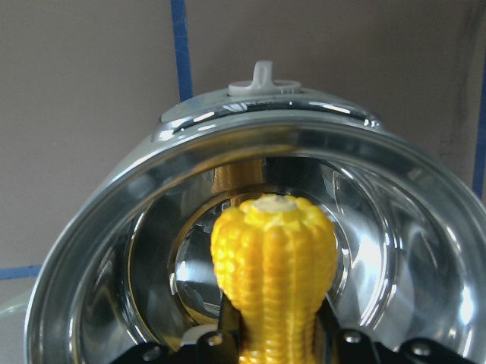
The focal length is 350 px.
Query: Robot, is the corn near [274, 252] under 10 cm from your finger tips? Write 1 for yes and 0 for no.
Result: 1
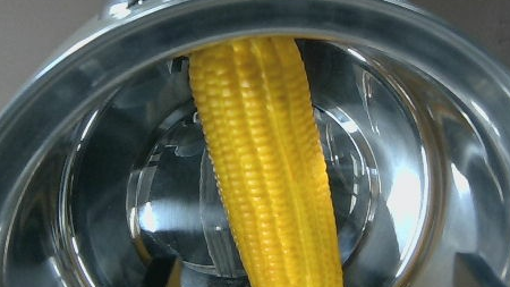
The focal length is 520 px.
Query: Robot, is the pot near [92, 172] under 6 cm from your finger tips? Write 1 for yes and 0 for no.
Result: 0
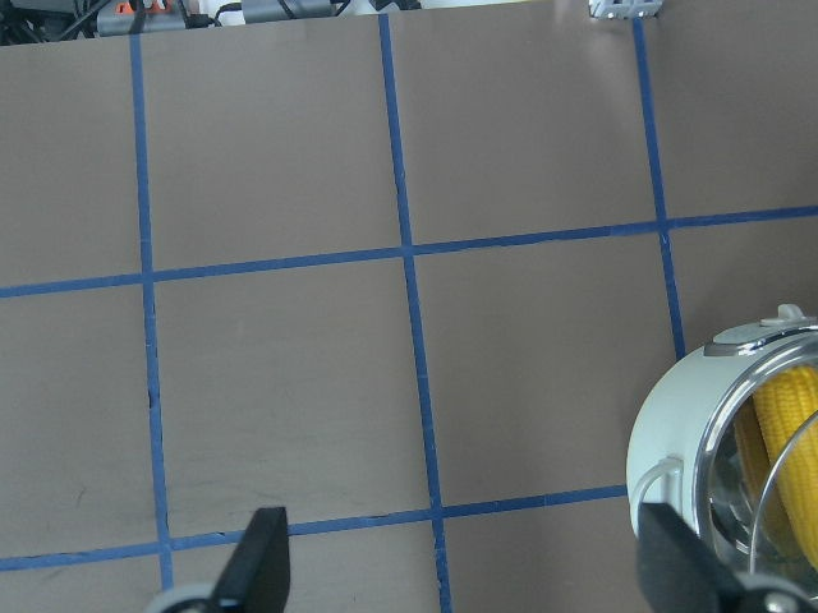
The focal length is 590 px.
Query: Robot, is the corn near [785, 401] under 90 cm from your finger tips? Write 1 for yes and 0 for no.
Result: 1
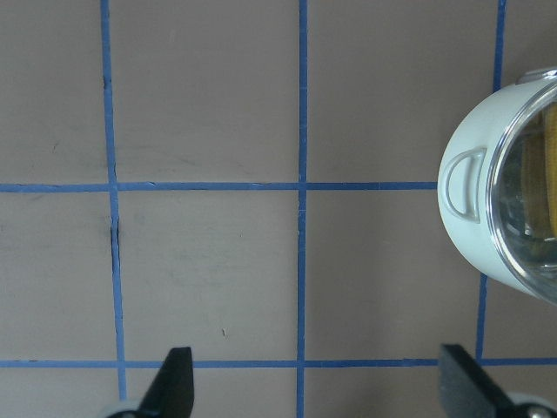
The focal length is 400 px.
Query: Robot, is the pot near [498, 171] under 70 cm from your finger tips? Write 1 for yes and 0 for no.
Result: 1
